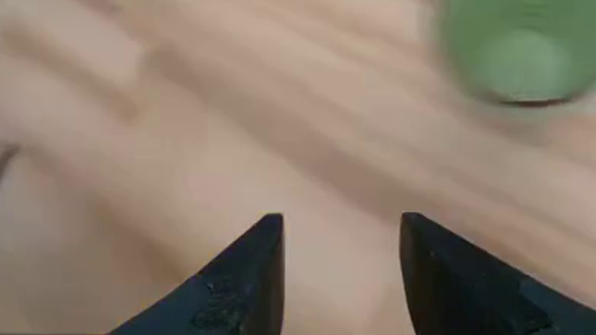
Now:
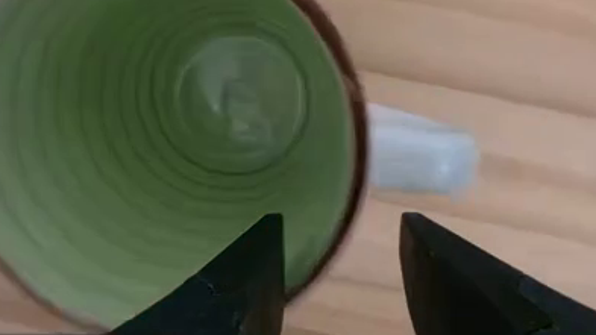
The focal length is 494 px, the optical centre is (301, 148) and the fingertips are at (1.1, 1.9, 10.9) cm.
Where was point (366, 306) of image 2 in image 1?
[566, 249]
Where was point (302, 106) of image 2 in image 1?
[553, 77]
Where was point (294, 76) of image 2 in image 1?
[550, 61]
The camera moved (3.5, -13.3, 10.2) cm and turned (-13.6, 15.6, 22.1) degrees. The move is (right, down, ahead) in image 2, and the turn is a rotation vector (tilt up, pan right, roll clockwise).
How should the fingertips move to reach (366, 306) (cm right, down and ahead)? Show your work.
In image 1: (566, 249)
Lens distortion: small
Corrected for the turn = (566, 249) rotated by (13.6, -15.6, -22.1) degrees = (409, 56)
Parallax in y = 56 - 306 = -250 px
Pixels from centre = 56 - 148 = -92 px
Depth = (focal length × move down - pixels from centre × move ahead) / parallax = (494 × (-13.3) - (-92) × 10.2) / (-250) = (-6570.2 - (-938.4)) / (-250) = -5631.8 / (-250) = 22.5 cm
Right of the camera = (x - centre x) × depth / focal length = (366 - 301) × 22.5 / 494 = 3.0 cm
Down from the camera = (y - centre y) × depth / focal length = (306 - 148) × 22.5 / 494 = 7.2 cm
From the fingertips = (right, down, depth) - fingertips = (3.0, 7.2, 22.5) - (1.1, 1.9, 10.9) = (1.9, 5.3, 11.6) cm
If I closed now, would that point be between the fingertips? no
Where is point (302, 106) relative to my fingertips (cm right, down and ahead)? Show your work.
In image 1: (553, 77)
Lens distortion: small
Corrected for the turn = (553, 77) rotated by (13.6, -15.6, -22.1) degrees = (351, -102)
Parallax in y = -102 - 106 = -208 px
Pixels from centre = -102 - 148 = -250 px
Depth = (focal length × move down - pixels from centre × move ahead) / parallax = (494 × (-13.3) - (-250) × 10.2) / (-208) = (-6570.2 - (-2550)) / (-208) = -4020.2 / (-208) = 19.3 cm
Right of the camera = (x - centre x) × depth / focal length = (302 - 301) × 19.3 / 494 = 0.0 cm
Down from the camera = (y - centre y) × depth / focal length = (106 - 148) × 19.3 / 494 = -1.6 cm
From the fingertips = (right, down, depth) - fingertips = (0.0, -1.6, 19.3) - (1.1, 1.9, 10.9) = (-1.1, -3.5, 8.4) cm
If I closed now, would that point be between the fingertips? no
